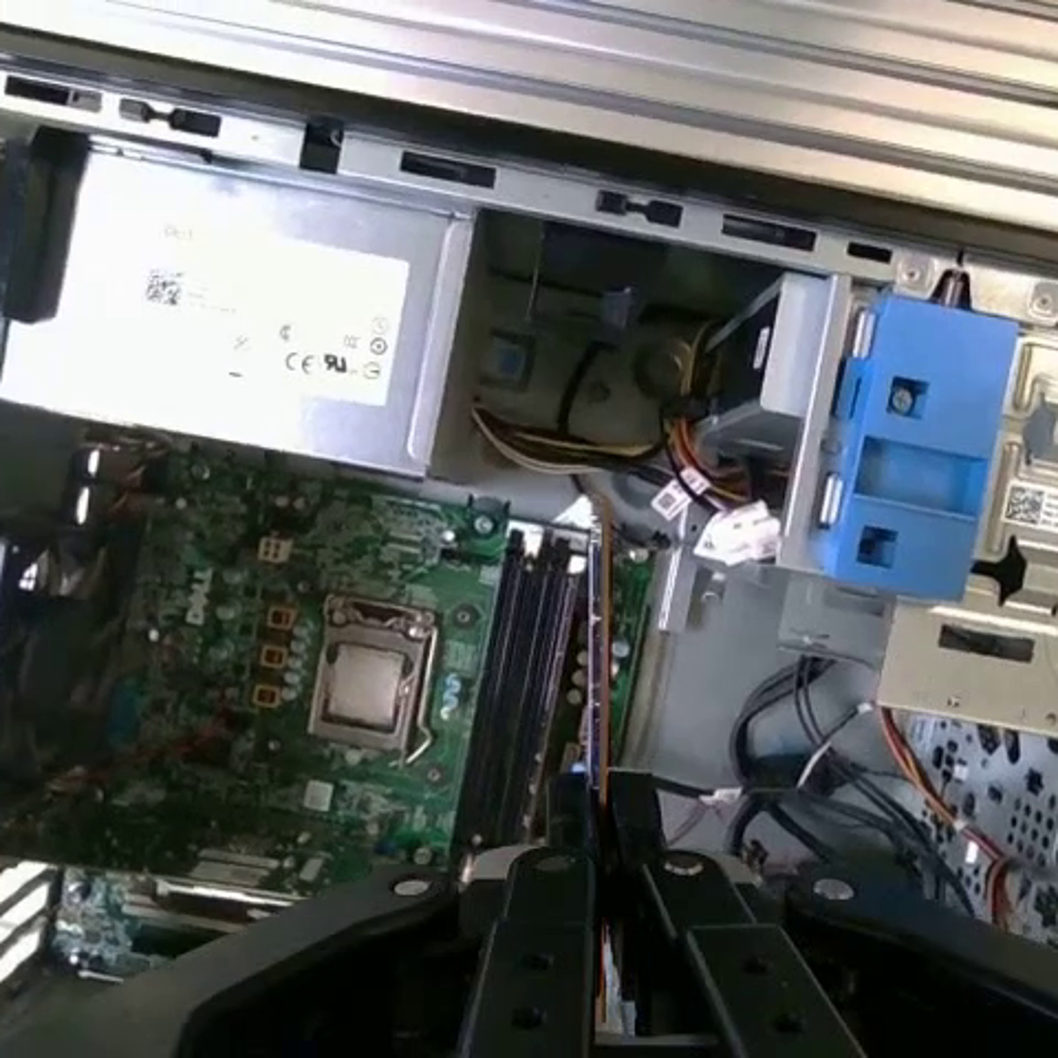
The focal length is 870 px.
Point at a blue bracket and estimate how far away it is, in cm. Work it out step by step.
Position in the image: (918, 413)
Opposite edges: (882, 588), (939, 305)
Size in the image = sqrt((939 - 882)^2 + (588 - 305)^2) = 289 px
True size: about 8.1 cm
Depth = focal length * true size / size in the image = 870 * 8.1 / 289 = 24.4 cm
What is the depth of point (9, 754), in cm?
28.2
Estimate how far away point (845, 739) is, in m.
0.419
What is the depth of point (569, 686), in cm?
39.3
